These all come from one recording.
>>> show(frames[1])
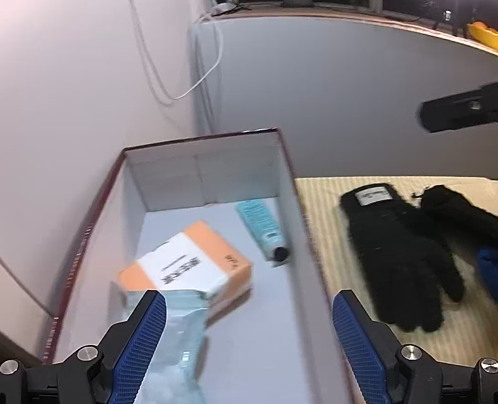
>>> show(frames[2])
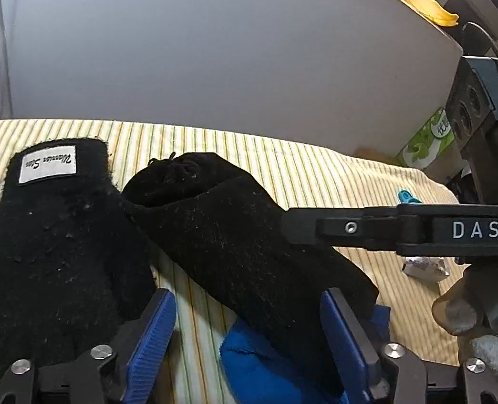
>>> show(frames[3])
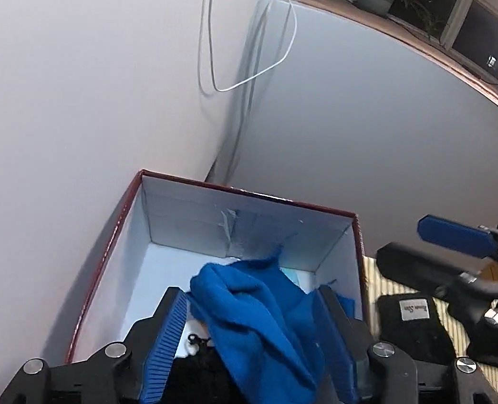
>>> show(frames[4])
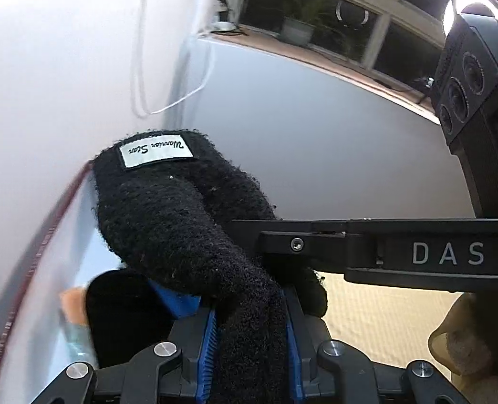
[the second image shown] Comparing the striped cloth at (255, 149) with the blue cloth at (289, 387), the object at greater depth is the striped cloth.
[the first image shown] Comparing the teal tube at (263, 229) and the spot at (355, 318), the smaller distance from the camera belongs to the spot at (355, 318).
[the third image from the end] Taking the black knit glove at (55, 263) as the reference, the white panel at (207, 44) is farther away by 38.0 cm.
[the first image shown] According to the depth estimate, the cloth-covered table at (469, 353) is 19.1 cm from the camera.
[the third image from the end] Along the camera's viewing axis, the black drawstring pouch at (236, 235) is 14.7 cm out.
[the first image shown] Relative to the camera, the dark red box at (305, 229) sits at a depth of 20.5 cm.
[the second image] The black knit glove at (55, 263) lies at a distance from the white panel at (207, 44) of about 50.7 cm.
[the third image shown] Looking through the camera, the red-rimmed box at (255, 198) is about 23.6 cm away.
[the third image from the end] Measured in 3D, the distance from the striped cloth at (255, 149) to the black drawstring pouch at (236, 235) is 13.0 cm.
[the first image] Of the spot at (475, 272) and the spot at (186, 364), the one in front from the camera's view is the spot at (186, 364).
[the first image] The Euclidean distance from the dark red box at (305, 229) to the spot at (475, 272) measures 23.6 cm.
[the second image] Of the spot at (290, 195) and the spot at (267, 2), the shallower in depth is the spot at (290, 195).
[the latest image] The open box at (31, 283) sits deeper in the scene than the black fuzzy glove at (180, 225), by 5.6 cm.
